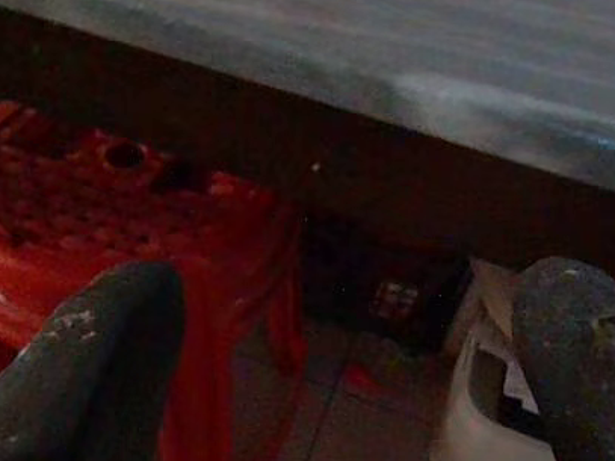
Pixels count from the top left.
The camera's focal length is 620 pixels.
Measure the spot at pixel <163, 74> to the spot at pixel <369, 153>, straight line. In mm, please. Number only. 80
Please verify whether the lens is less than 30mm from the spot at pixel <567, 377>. no
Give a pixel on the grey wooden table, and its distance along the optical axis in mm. <461, 32>, 220mm
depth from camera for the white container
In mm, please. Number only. 658
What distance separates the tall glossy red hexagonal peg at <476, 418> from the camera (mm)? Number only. no tall glossy red hexagonal peg visible
